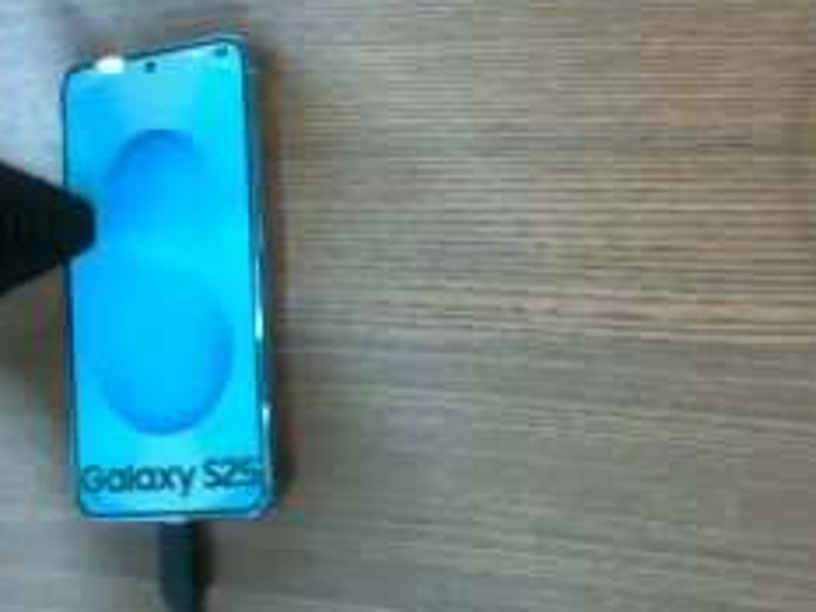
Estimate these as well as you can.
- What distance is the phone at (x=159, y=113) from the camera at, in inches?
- About 13.9 inches
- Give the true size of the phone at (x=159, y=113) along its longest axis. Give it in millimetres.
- About 144 millimetres
